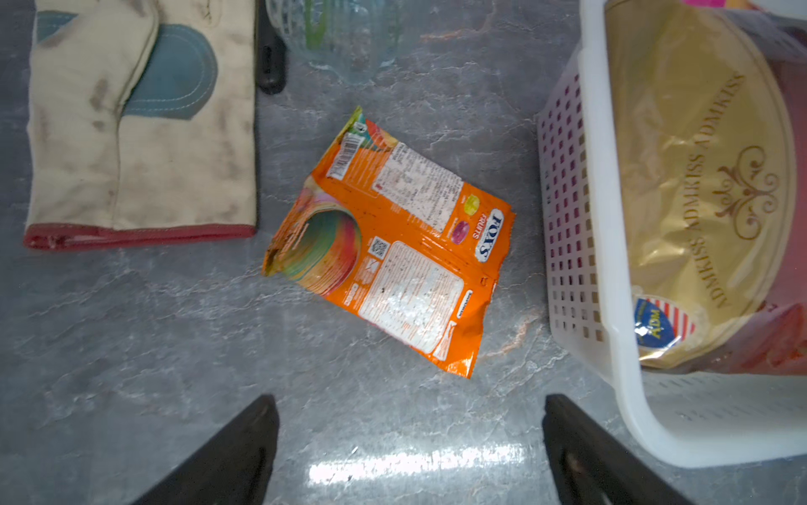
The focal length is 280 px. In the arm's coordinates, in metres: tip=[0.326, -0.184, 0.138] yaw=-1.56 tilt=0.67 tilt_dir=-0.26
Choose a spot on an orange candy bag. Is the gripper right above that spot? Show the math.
Orange candy bag: at (393, 239)
Where the gripper would land: (373, 348)
Gap right in the image: about 0.011 m
Gap up in the image: about 0.074 m
Image right, in the arm's axes = (cos(yaw), sin(yaw)) = (cos(-1.56), sin(-1.56)) = (0.011, -1.000)
Image up, in the arm's axes = (-sin(yaw), cos(yaw)) = (1.000, 0.011)
Move = gap right * image right + gap up * image up = 0.011 * (0.011, -1.000) + 0.074 * (1.000, 0.011) = (0.074, -0.010) m
Goal = tip + move = (0.326, -0.184) + (0.074, -0.010) = (0.400, -0.194) m
Distance to move = sqrt(0.074^2 + (-0.010)^2) = 0.075 m
Lined up (within 0.02 m)? 0.075 >= 0.02, so no
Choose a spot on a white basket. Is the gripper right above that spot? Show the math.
White basket: at (702, 419)
Where the gripper would land: (373, 348)
Gap right in the image: about 0.167 m
Gap up in the image: about -0.026 m
Image right, in the arm's axes = (cos(yaw), sin(yaw)) = (cos(-1.56), sin(-1.56)) = (0.011, -1.000)
Image up, in the arm's axes = (-sin(yaw), cos(yaw)) = (1.000, 0.011)
Move = gap right * image right + gap up * image up = 0.167 * (0.011, -1.000) + (-0.026) * (1.000, 0.011) = (-0.024, -0.167) m
Goal = tip + move = (0.326, -0.184) + (-0.024, -0.167) = (0.302, -0.351) m
Distance to move = sqrt((-0.024)^2 + (-0.167)^2) = 0.169 m
Lined up (within 0.02 m)? 0.169 >= 0.02, so no
